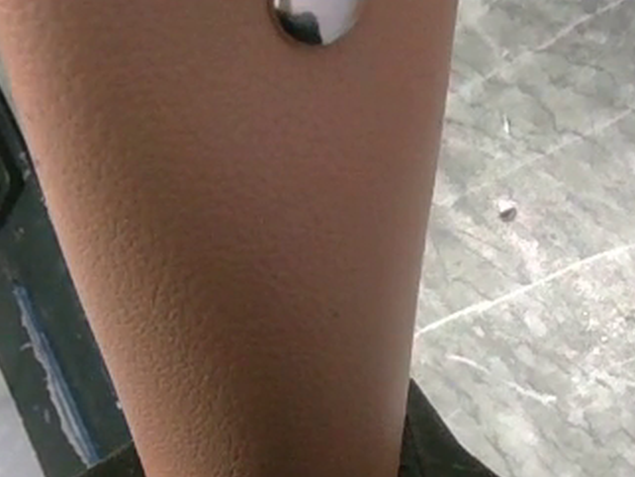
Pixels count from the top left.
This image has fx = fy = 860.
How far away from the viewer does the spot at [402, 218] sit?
Somewhere near 7.3 centimeters.
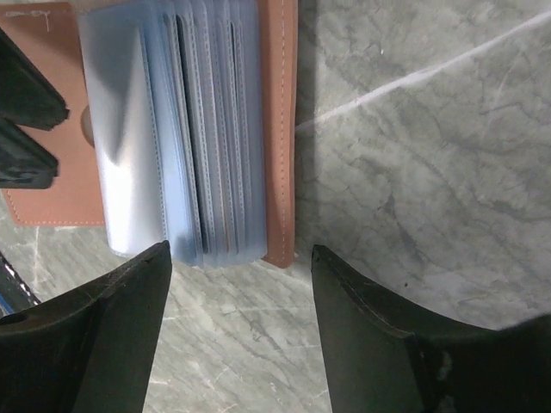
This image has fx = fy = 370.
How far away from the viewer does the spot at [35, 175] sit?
Somewhere near 11.8 centimeters.
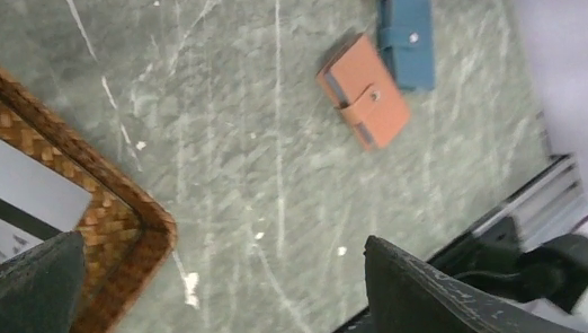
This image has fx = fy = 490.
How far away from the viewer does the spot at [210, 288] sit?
Somewhere near 43.0 centimeters.
